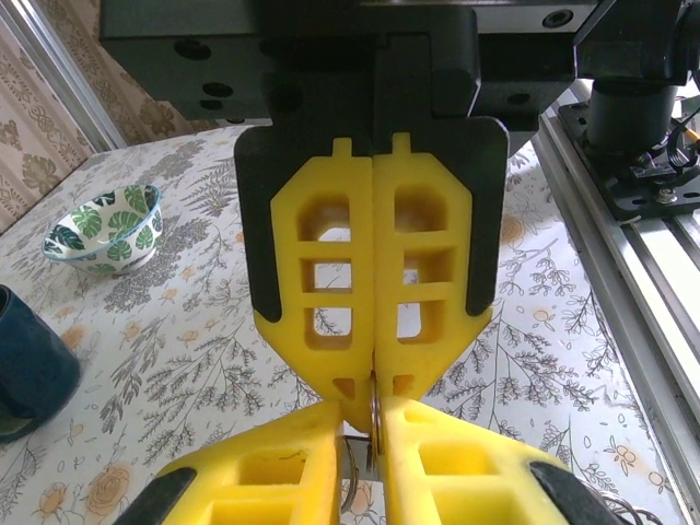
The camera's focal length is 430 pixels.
What about the dark blue mug, within 0.59 metres of the jaw tips? Return JSON.
=> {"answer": true}
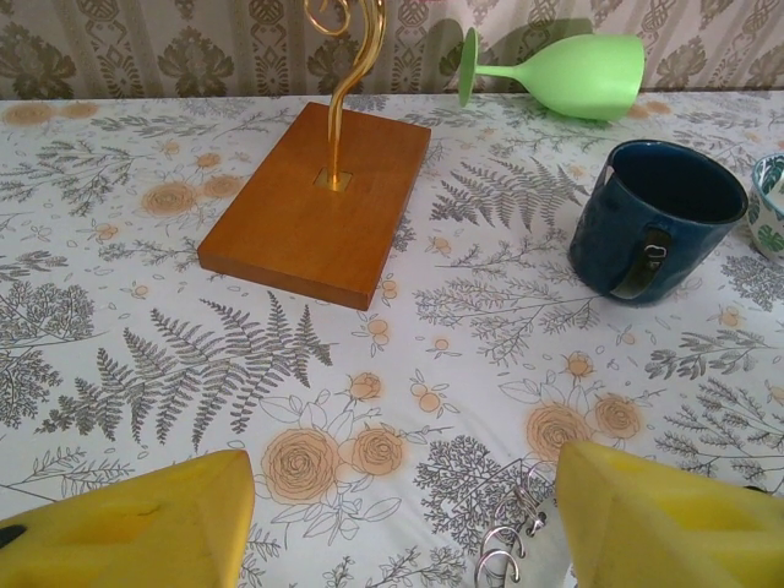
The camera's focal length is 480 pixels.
What about the leaf-patterned bowl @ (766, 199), within 0.82 metres of the jaw tips? Return JSON.
=> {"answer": true}
